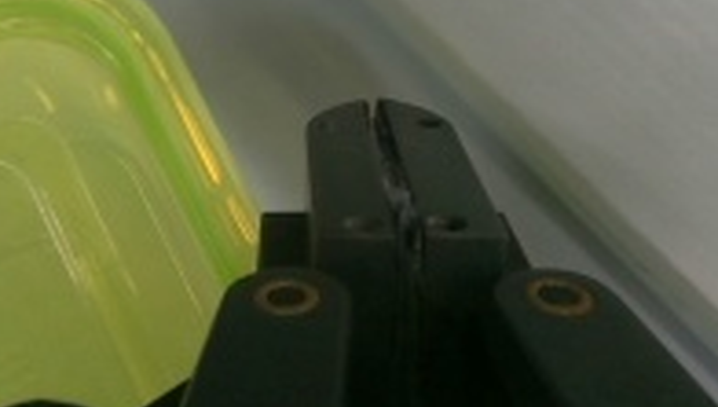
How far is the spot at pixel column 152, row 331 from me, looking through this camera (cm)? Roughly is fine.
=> About 14 centimetres.
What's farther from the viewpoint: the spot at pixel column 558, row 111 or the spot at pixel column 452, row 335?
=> The spot at pixel column 558, row 111.
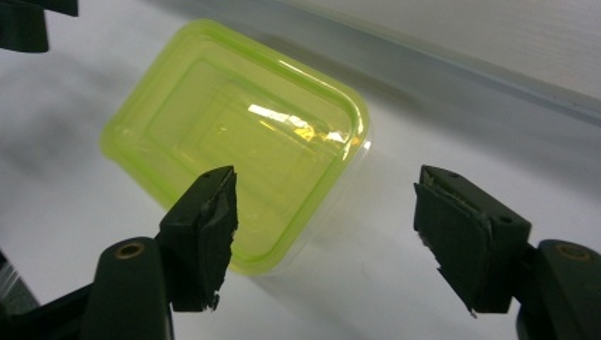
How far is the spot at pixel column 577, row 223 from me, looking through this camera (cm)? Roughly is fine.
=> About 16 centimetres.
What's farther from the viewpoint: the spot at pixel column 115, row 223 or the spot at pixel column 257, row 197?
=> The spot at pixel column 115, row 223.
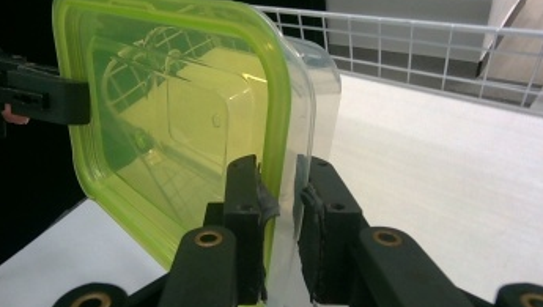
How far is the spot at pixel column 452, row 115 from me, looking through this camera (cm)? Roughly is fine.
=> About 53 centimetres.
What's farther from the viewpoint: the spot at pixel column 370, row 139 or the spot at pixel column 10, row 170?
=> The spot at pixel column 10, row 170.
